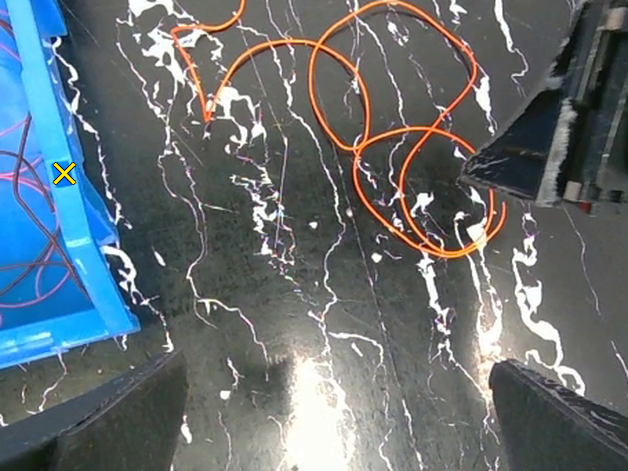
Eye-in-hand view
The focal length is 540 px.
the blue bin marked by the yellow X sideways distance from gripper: 12.0 centimeters left
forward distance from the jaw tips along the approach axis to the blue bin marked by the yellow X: 10.5 centimeters
